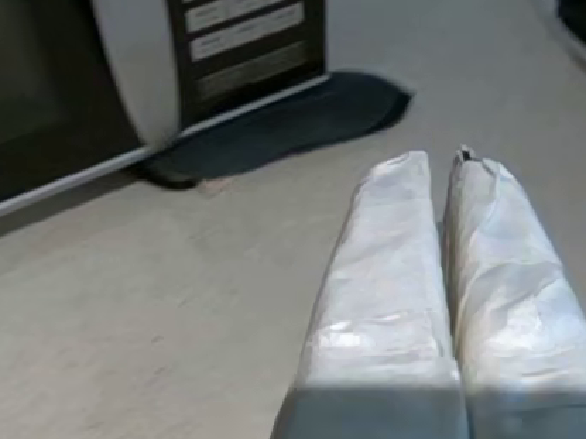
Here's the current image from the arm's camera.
<question>Work out whether the point at (x=133, y=364) or the point at (x=294, y=178) is the more distant one. Tell me briefly.</question>
<answer>My answer is the point at (x=294, y=178).</answer>
<question>What's the z-distance of the point at (x=136, y=404) from the camera? Round it. Tell me briefly.</question>
<answer>The point at (x=136, y=404) sits about 0.46 meters away.</answer>
<question>What's the length of the vector from the point at (x=136, y=404) to the point at (x=284, y=274)? Round it. Tell me briefly.</question>
<answer>Close to 0.11 meters.</answer>
<question>Estimate how far from the lens the point at (x=91, y=2) is. Round it. Tell me briefly.</question>
<answer>Roughly 0.44 meters from the viewpoint.</answer>
<question>how far away is the point at (x=23, y=88) from the point at (x=294, y=178)
Round it. Tell me briefly.</question>
<answer>My estimate is 0.17 meters.</answer>
